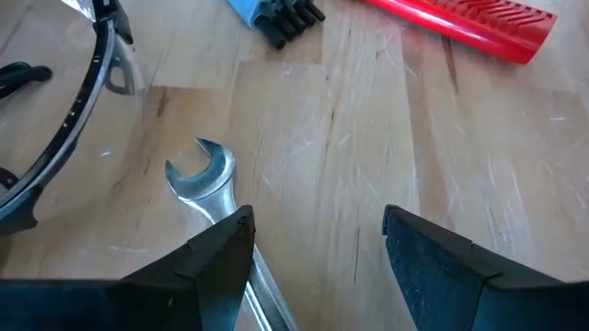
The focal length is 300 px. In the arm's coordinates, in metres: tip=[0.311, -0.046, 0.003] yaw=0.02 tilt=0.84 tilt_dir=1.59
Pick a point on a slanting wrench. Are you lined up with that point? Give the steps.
Slanting wrench: at (203, 191)
Spot straight below the gripper: (322, 229)
Error right in the image ≈ -0.048 m
Error up in the image ≈ 0.015 m
Image right, in the arm's axes = (cos(yaw), sin(yaw)) = (cos(0.02), sin(0.02)) = (1.000, 0.020)
Image up, in the arm's axes = (-sin(yaw), cos(yaw)) = (-0.020, 1.000)
Move = error right · image right + error up · image up = -0.048 · (1.000, 0.020) + 0.015 · (-0.020, 1.000) = (-0.048, 0.014) m
New position = tip + move = (0.311, -0.046) + (-0.048, 0.014) = (0.263, -0.032) m
Distance to move = √((-0.048)² + 0.014²) = 0.050 m
Lined up (within 0.02 m)? 0.050 ≥ 0.02, so no
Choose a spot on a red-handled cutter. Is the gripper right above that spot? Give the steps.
Red-handled cutter: at (500, 26)
Spot straight below the gripper: (322, 229)
Error right in the image ≈ 0.093 m
Error up in the image ≈ 0.097 m
Image right, in the arm's axes = (cos(yaw), sin(yaw)) = (cos(0.02), sin(0.02)) = (1.000, 0.020)
Image up, in the arm's axes = (-sin(yaw), cos(yaw)) = (-0.020, 1.000)
Move = error right · image right + error up · image up = 0.093 · (1.000, 0.020) + 0.097 · (-0.020, 1.000) = (0.091, 0.099) m
New position = tip + move = (0.311, -0.046) + (0.091, 0.099) = (0.402, 0.053) m
Distance to move = √(0.091² + 0.099²) = 0.134 m
Lined up (within 0.02 m)? 0.134 ≥ 0.02, so no
